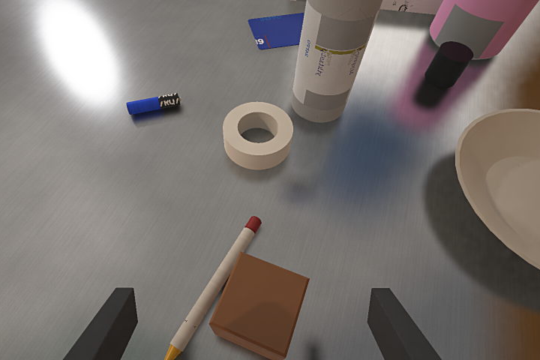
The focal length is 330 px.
Aligning the fingers with the roll of tape at (259, 120), as seen in the wrist camera, takes a vertical move of fifty-three millimetres up.
In the plane at right angles to the fingers, the tool must move to align with the bottle at (331, 55) by fifty-four millimetres to the right and one hundred one millimetres up.
For a straight-on approach to the cap at (448, 64), shift the end effector one hundred seventy-four millimetres to the right and ninety-eight millimetres up.
The sideways correction needed to align the end effector with the pen at (211, 290) is twenty-five millimetres to the left.
Pointing the fingers straight at the plate at (522, 183) calls for a shift of two hundred five millimetres to the right and ten millimetres up.
Aiming the end effector at the battery at (153, 103) requires, in the camera image, a move up.
Pointing the fingers straight at the card at (277, 31) calls for a shift of twenty-six millimetres to the right and one hundred thirty-four millimetres up.
